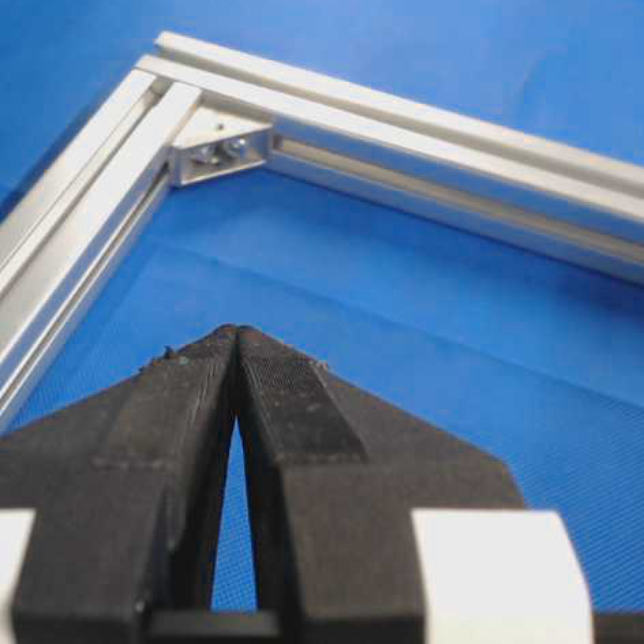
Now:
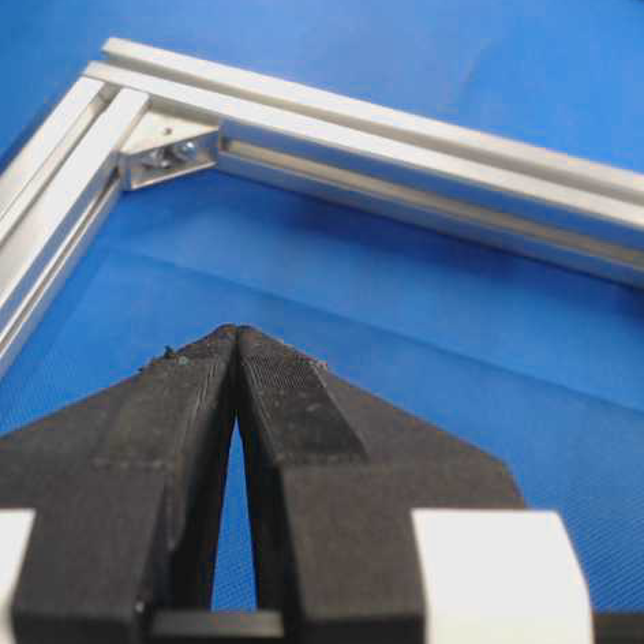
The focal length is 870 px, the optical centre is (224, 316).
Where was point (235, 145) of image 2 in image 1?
[287, 144]
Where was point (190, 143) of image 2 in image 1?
[241, 140]
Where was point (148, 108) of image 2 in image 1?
[200, 103]
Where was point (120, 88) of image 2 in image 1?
[173, 82]
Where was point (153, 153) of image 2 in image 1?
[204, 149]
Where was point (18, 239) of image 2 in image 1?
[66, 231]
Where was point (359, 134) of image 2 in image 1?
[415, 136]
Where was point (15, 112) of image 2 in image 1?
[63, 105]
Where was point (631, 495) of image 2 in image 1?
out of view
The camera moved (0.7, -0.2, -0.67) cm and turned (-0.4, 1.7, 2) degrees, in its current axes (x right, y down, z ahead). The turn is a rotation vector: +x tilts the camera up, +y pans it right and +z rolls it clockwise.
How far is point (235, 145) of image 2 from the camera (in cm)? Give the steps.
Match in image 1: (287, 144)
Lens distortion: small
Without the rotation = (287, 144) rotated by (0.4, -1.7, -2) degrees = (255, 136)
Shift in x = 255 - 235 = 20 px
Pixels from centre = 255 - 224 = 31 px
Depth = (focal length · move right - pixels from centre · move ahead) / shift = (870 · 0.7 - 31 · (-0.67)) / 20 = (609 - (-20.77)) / 20 = 629.77 / 20 = 31.5 cm
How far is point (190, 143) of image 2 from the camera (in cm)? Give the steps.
Match in image 1: (241, 140)
Lens distortion: small
Without the rotation = (241, 140) rotated by (0.4, -1.7, -2) degrees = (209, 134)
Shift in x = 209 - 190 = 19 px
Pixels from centre = 209 - 224 = -15 px
Depth = (focal length · move right - pixels from centre · move ahead) / shift = (870 · 0.7 - (-15) · (-0.67)) / 19 = (609 - 10.05) / 19 = 598.95 / 19 = 31.5 cm
